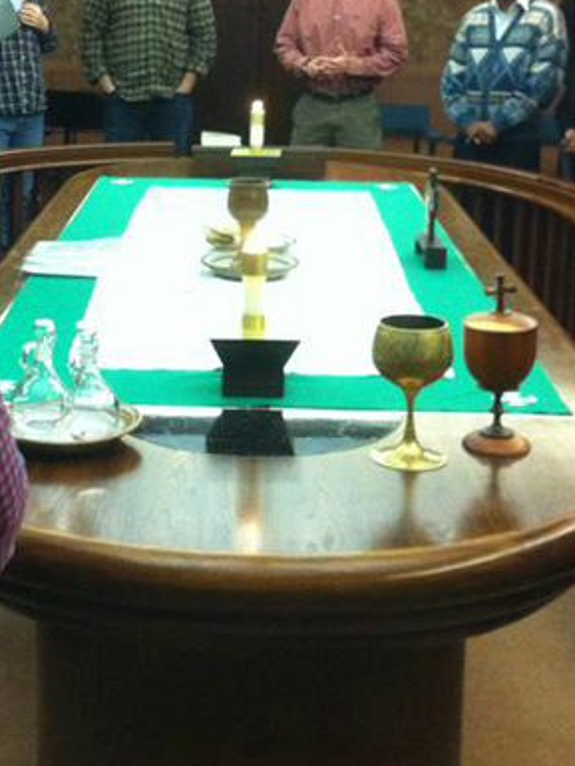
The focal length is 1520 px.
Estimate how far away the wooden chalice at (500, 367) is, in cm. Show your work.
Endpoints: (500, 274), (500, 460)
Real size ≈ 25.1 cm
Size in the image = 460 − 274 = 186 px
Depth = focal length × real size / size in the image = 1520 × 25.1 / 186 = 205.1 cm
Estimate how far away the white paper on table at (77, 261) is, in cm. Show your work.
Endpoints: (23, 261), (115, 258)
Real size ≈ 19.9 cm
Size in the image = √((115 − 23)² + (261 − 258)²) = 92 px
Depth = focal length × real size / size in the image = 1520 × 19.9 / 92 = 328.8 cm
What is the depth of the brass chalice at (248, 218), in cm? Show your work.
Endpoints: (240, 177), (240, 250)
Real size ≈ 14.3 cm
Size in the image = 250 − 177 = 73 px
Depth = focal length × real size / size in the image = 1520 × 14.3 / 73 = 297.8 cm
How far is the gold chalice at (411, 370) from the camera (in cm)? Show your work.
Endpoints: (412, 314), (412, 473)
Real size ≈ 20.9 cm
Size in the image = 473 − 314 = 159 px
Depth = focal length × real size / size in the image = 1520 × 20.9 / 159 = 199.8 cm
